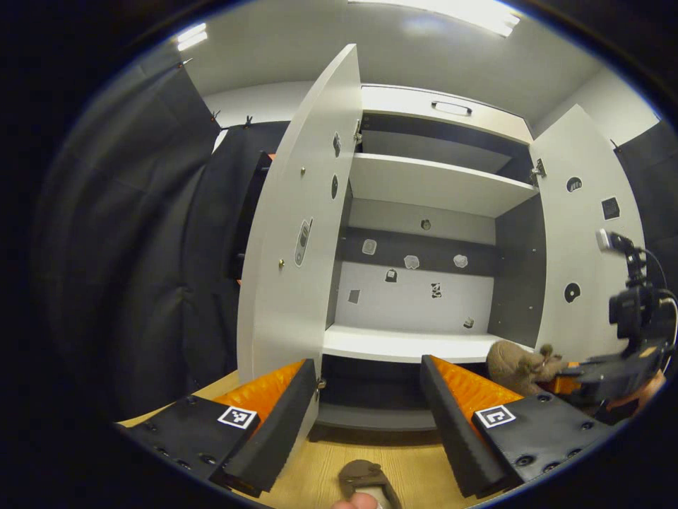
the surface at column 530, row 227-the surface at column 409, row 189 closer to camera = the surface at column 530, row 227
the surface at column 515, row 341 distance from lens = 42.2 cm
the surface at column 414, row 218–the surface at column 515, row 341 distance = 54.9 cm
